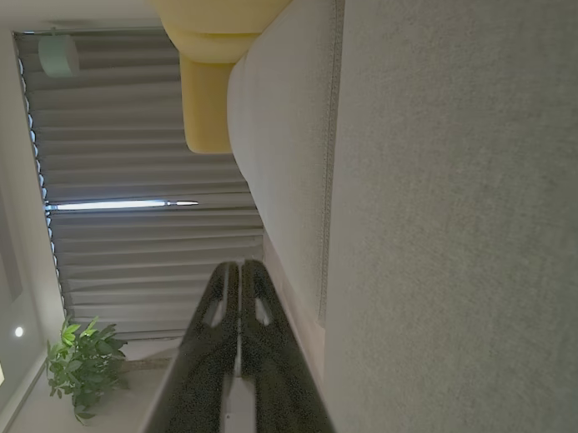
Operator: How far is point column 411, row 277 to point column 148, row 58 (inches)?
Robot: about 144 inches
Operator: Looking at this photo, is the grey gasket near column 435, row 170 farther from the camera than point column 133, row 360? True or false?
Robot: not visible
